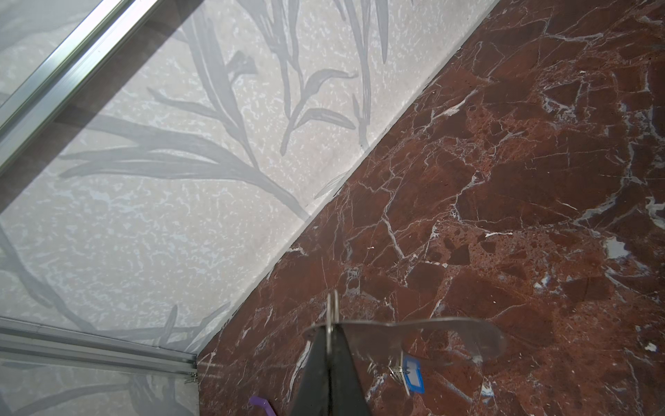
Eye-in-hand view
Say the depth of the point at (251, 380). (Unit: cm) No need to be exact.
38 centimeters
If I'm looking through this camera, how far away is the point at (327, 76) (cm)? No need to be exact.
44 centimeters
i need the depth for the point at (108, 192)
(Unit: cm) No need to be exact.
34 centimeters
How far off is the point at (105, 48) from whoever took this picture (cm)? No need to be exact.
27 centimeters
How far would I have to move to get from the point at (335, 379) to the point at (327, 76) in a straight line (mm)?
468 millimeters
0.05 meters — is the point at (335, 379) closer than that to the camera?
no
